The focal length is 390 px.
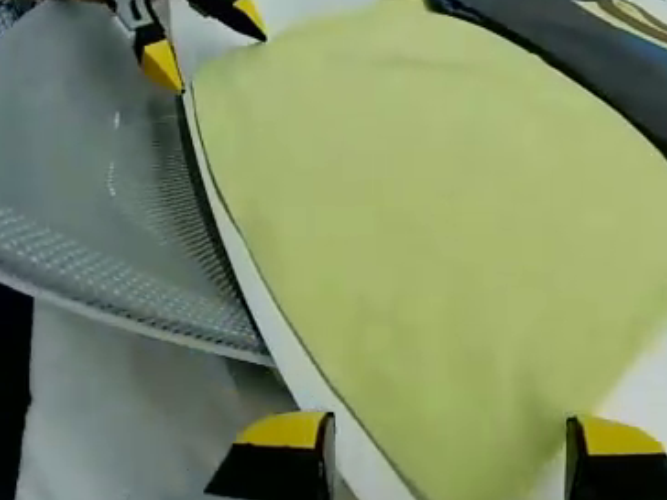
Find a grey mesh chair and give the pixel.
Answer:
(39, 207)

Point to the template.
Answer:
(442, 171)

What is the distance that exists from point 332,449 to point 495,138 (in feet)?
0.551

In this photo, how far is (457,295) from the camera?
0.145 metres

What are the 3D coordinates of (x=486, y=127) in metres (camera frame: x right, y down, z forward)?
(0.081, -0.068, 0.192)

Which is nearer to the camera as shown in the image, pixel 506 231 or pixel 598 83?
pixel 506 231

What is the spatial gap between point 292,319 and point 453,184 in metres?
0.097

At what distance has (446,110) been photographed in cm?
20.6

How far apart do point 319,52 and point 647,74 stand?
0.254m

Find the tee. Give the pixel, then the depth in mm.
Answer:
[607, 33], 227 mm

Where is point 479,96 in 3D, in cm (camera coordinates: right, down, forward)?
(8.4, -9.4, 20.8)

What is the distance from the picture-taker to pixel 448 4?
11.15 inches

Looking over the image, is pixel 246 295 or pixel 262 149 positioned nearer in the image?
pixel 246 295

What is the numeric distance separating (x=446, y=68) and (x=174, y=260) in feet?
0.663

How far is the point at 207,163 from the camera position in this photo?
239 millimetres

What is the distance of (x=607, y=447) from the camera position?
70 mm

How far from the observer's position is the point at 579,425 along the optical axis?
82 millimetres

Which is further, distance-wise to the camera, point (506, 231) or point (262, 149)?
point (262, 149)

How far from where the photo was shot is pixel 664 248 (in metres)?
0.127

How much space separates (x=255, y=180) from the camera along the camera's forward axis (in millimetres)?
212
